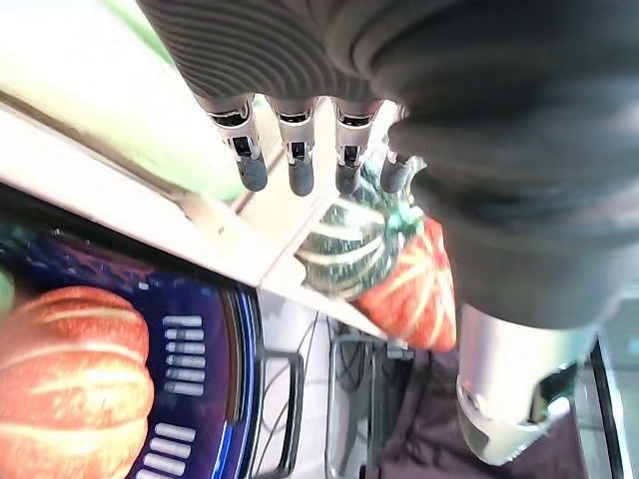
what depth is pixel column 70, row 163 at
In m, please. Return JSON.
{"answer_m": 0.162}
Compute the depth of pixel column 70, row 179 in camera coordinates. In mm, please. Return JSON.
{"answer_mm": 154}
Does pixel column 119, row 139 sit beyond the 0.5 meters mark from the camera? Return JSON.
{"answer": false}
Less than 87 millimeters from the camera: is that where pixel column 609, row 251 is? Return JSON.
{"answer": true}
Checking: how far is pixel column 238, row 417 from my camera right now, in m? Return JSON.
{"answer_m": 0.339}
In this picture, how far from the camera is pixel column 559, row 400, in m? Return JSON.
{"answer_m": 0.060}
